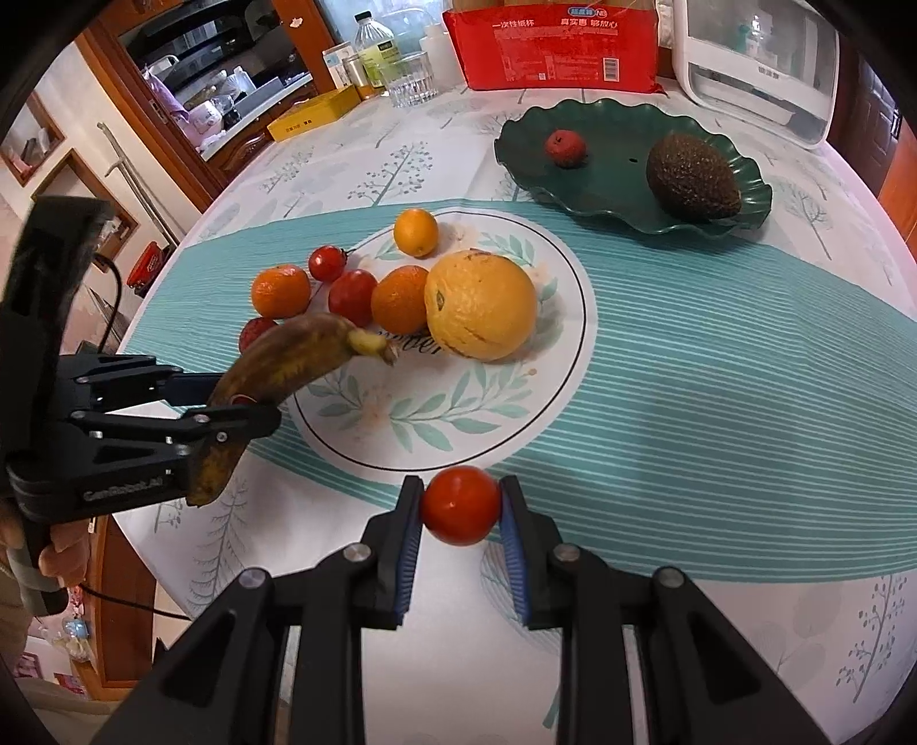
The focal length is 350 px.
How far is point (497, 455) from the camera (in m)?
0.16
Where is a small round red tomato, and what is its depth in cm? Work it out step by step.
Location: (459, 505)
Edge pixels: (430, 482), (492, 526)
Size in the image = √((492 − 430)² + (526 − 482)²) = 76 px
Actual size ≈ 2.4 cm
Depth = focal length × actual size / size in the image = 350 × 2.4 / 76 = 11.1 cm
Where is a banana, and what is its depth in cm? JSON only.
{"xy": [313, 345], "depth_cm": 15.1}
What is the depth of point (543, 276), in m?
0.20
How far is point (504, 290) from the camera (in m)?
0.14
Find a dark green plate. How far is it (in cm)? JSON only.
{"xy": [619, 133], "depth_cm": 24.4}
